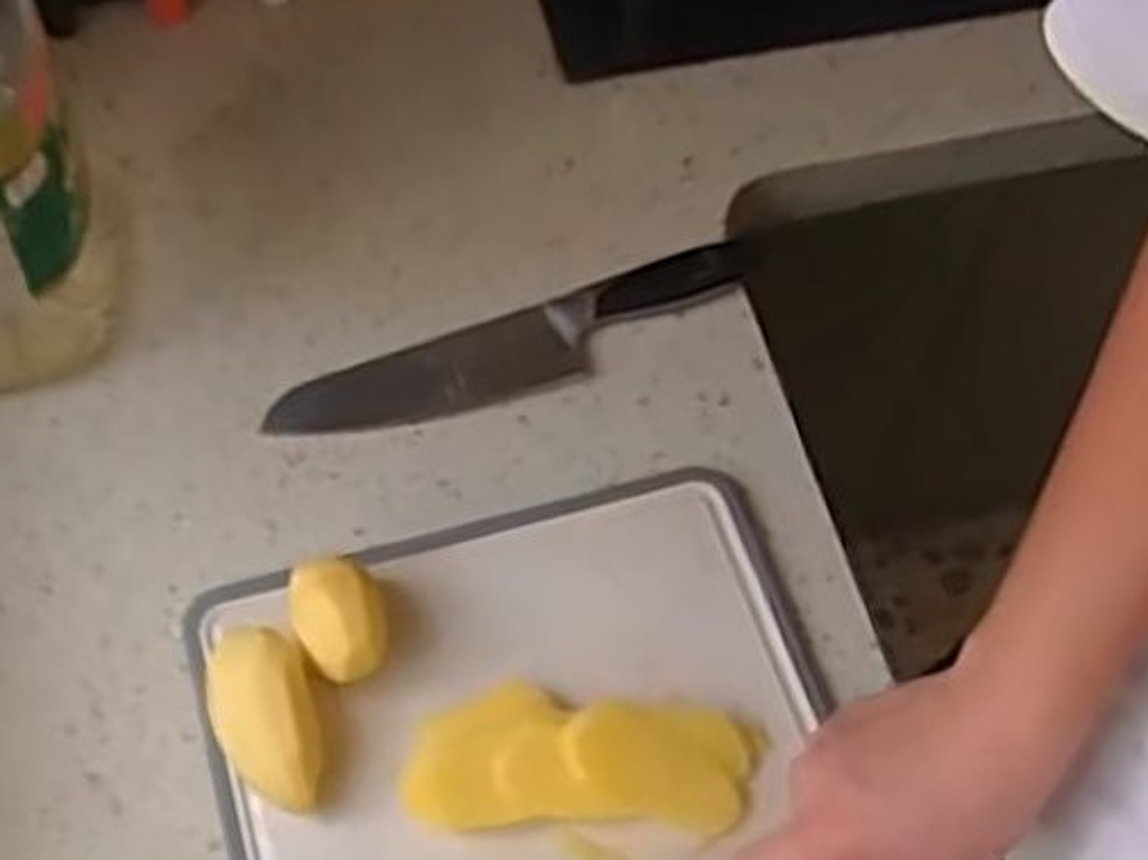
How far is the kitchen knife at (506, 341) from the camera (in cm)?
81.9
